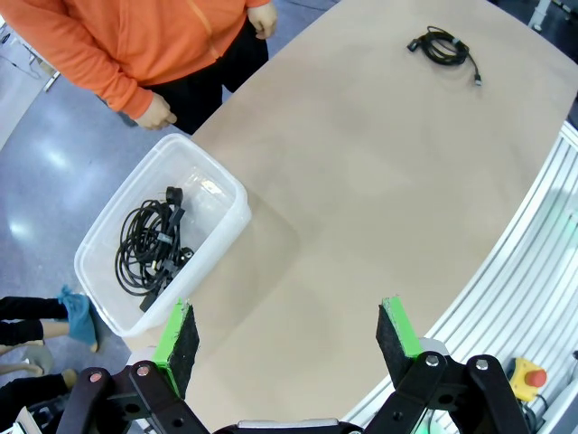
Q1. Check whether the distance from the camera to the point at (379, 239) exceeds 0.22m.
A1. Yes

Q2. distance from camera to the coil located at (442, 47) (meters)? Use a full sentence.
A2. The distance between the lens and the coil located at (442, 47) is 0.600m.

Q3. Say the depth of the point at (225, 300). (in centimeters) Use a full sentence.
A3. The range from the camera to the point at (225, 300) is 57.4cm.

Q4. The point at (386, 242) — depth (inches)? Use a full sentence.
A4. The point at (386, 242) lies at roughly 21.2in from the camera.

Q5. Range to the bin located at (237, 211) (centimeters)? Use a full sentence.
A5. In this image, the depth of the bin located at (237, 211) is roughly 48.5cm.

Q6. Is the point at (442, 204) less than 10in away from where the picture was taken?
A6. No

